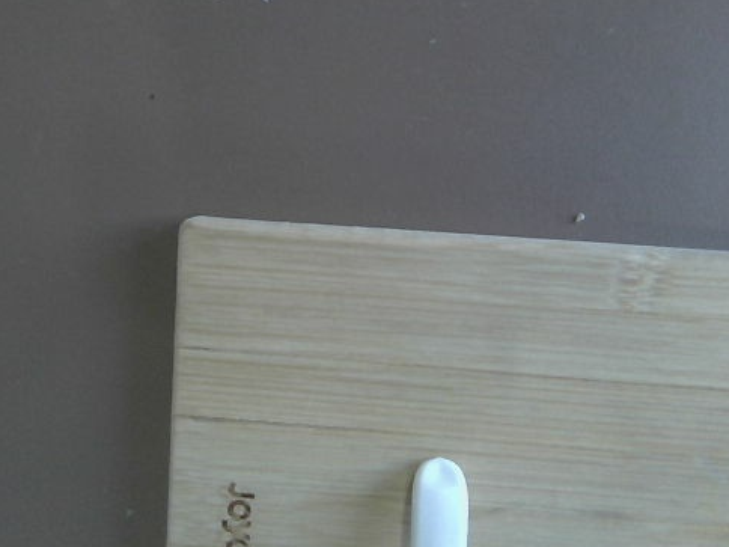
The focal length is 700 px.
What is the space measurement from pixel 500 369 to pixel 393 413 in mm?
36

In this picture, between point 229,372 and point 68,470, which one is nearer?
point 229,372

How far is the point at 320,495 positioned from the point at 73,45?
168mm

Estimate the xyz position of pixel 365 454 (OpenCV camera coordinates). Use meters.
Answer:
(0.000, 0.058, 0.225)

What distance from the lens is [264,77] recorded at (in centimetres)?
22.5

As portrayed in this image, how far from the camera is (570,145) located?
0.228 meters

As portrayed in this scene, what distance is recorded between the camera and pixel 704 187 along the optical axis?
230 mm

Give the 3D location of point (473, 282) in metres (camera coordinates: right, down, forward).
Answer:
(0.034, 0.003, 0.218)

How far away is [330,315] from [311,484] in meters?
0.056

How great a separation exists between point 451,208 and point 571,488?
9.8cm

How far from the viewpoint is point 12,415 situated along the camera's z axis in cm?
24.2

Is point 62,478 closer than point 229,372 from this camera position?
No

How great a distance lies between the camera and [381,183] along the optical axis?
0.230 m

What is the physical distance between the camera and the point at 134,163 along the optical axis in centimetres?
22.9

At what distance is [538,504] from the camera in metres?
0.228

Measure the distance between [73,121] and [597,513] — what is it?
0.214 meters

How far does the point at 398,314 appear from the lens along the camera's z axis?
21.9 centimetres

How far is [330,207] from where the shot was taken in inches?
9.08

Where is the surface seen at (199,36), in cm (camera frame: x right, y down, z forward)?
(-5.4, -7.7, 22.3)

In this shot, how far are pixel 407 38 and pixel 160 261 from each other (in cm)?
11.0

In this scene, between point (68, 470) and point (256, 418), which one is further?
point (68, 470)
